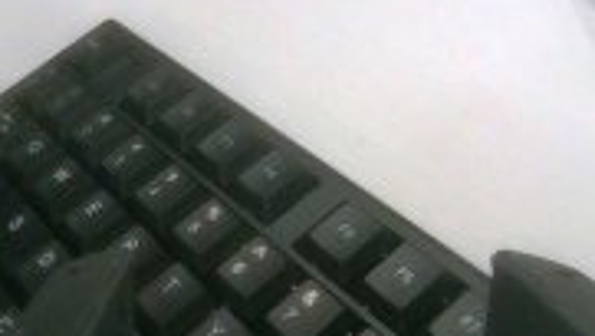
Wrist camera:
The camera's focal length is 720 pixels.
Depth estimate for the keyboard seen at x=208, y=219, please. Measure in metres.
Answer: 0.18 m from the camera.
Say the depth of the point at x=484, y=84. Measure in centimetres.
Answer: Maybe 23 cm.
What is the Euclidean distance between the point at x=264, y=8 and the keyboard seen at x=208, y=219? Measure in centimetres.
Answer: I'd say 12 cm.
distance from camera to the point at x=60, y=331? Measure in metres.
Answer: The camera is 0.08 m from the point at x=60, y=331.
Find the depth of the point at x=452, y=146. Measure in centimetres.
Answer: It's about 22 cm away.
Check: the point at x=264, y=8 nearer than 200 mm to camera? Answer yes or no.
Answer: no
